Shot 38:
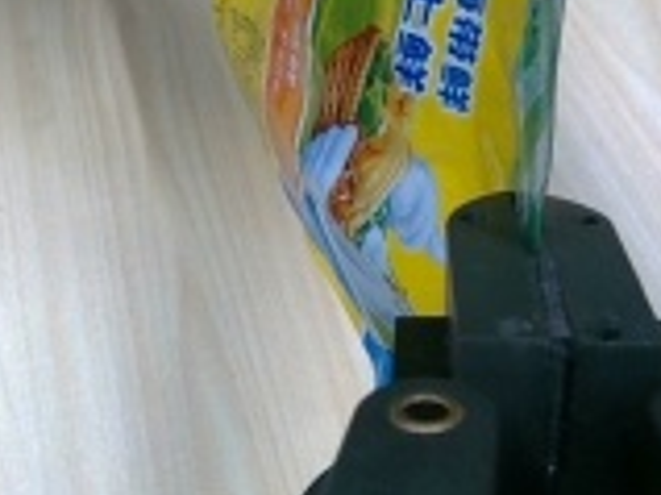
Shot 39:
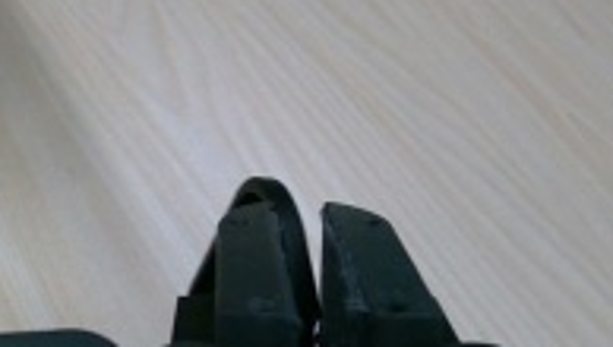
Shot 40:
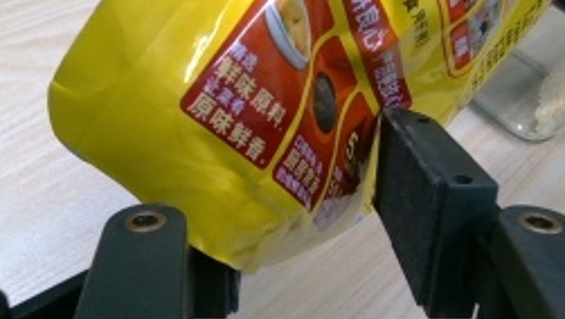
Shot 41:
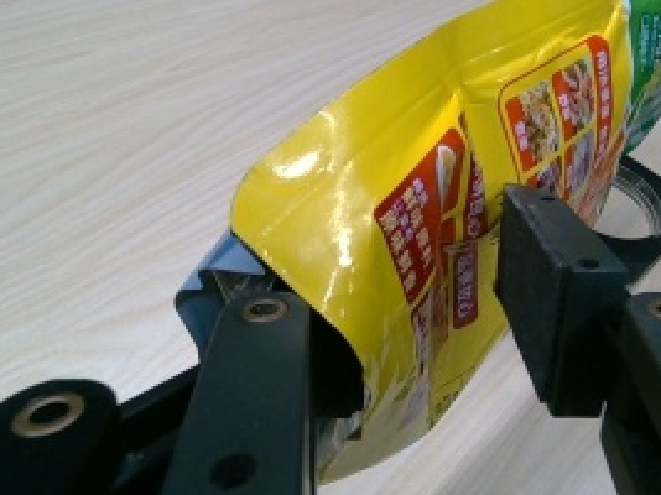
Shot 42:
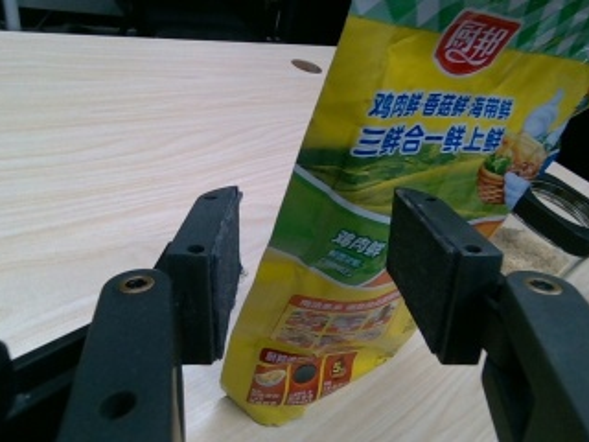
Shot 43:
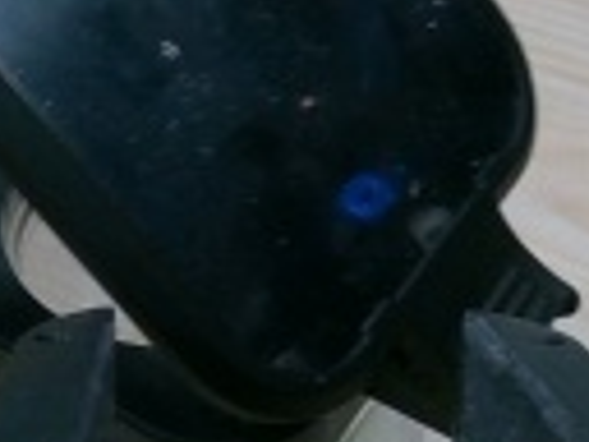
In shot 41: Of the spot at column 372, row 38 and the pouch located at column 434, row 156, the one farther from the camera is the spot at column 372, row 38.
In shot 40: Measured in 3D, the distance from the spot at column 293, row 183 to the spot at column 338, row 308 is 3.7 inches.
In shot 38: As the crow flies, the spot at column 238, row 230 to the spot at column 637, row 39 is 6.1 inches.
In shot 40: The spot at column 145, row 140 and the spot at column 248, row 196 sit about 0.8 inches from each other.
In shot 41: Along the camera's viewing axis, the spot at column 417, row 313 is 3.9 inches out.
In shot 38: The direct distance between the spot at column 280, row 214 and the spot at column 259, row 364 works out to 1.9 inches.
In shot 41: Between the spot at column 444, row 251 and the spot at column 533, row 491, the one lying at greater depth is the spot at column 533, row 491.
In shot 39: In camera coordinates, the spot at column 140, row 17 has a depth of 13.6 inches.
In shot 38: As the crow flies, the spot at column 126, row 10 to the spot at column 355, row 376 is 6.1 inches.
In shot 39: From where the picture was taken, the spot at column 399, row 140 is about 13.5 inches away.
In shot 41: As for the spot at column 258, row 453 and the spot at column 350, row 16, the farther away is the spot at column 350, row 16.
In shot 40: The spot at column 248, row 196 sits 3.4 inches from the camera.
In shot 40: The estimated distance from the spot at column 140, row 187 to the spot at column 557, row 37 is 7.5 inches.
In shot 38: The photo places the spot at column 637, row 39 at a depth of 12.0 inches.
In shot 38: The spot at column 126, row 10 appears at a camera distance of 12.6 inches.
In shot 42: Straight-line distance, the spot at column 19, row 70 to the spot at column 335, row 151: 15.8 inches.
